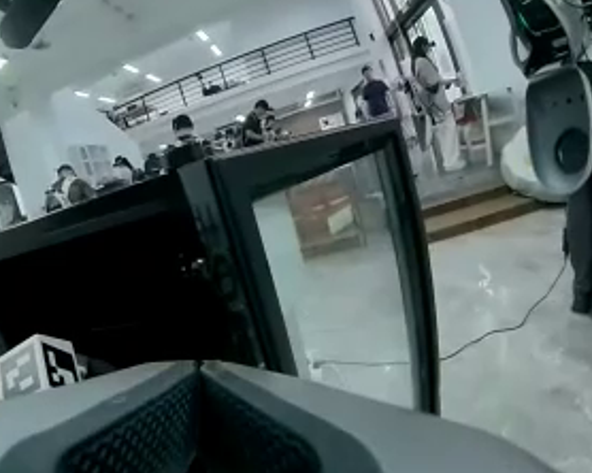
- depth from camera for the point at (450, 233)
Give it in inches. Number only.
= 95.9
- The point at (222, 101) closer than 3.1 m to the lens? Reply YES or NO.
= NO
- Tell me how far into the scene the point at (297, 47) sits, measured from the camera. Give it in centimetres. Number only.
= 469.8
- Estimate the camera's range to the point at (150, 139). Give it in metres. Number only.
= 4.310
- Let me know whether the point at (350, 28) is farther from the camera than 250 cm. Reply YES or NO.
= YES
